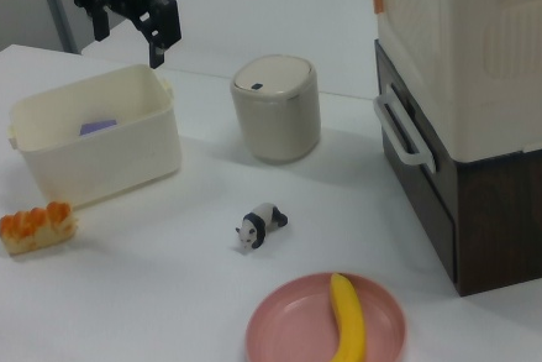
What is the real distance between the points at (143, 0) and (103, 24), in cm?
11.2
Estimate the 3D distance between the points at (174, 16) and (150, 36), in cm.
4.1
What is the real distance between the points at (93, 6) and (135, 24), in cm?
6.9
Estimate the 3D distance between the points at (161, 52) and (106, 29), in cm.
10.1
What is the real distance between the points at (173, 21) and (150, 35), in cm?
3.6
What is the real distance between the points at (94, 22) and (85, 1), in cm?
2.8
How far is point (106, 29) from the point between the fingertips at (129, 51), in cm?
4.5
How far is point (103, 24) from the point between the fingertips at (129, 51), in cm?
4.9
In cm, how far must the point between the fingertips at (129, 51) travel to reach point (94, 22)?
5.6
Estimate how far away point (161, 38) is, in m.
0.914
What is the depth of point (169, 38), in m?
0.920
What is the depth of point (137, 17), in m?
0.912
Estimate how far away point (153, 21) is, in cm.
92.8
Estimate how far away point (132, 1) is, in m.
0.905
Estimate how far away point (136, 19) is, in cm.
91.0
